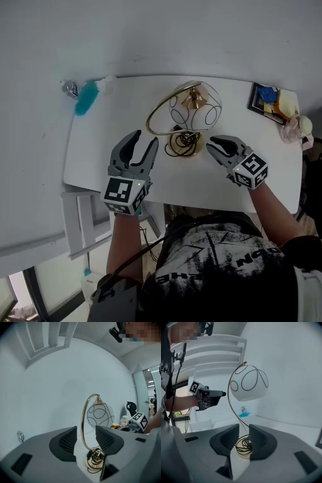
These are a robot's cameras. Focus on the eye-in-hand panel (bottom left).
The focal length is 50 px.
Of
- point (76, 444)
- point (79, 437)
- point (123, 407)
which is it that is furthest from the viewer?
point (123, 407)

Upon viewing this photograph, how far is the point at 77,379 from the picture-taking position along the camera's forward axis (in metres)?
0.52

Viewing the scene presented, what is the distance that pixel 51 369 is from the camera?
16.93 inches

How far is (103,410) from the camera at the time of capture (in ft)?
0.55

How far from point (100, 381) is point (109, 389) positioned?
0.696ft

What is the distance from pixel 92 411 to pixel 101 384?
1.914ft

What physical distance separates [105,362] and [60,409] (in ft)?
3.67

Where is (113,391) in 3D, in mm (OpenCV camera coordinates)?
(563, -202, 691)

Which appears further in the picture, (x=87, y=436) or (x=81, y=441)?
(x=87, y=436)

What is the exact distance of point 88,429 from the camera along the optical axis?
1.727 ft

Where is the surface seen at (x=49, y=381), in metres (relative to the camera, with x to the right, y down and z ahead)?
(-0.322, -0.219, 0.428)

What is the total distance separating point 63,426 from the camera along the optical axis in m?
0.45

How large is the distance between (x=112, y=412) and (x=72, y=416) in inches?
15.70

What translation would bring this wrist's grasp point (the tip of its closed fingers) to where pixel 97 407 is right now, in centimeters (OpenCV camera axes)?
(4.7, -3.3, 7.9)

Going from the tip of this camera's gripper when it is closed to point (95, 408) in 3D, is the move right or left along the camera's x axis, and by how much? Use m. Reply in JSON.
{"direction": "right", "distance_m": 0.040}

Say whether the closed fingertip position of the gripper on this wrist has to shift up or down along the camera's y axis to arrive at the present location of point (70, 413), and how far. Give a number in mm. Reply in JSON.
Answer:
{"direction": "down", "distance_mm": 58}

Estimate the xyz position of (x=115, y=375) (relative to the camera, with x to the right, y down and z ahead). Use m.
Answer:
(0.722, -0.582, 0.756)

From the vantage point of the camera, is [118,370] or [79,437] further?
[118,370]

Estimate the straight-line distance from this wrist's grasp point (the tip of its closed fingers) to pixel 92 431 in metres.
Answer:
0.55

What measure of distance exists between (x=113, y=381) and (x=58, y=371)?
88.9 cm

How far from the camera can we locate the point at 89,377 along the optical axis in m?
0.56

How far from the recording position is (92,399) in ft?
1.84

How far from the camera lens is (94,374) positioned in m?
0.59

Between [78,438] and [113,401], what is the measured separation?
0.74 m

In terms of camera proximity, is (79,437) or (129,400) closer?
(79,437)

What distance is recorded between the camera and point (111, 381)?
697mm

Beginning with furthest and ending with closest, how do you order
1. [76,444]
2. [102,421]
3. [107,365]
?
[107,365] > [76,444] > [102,421]
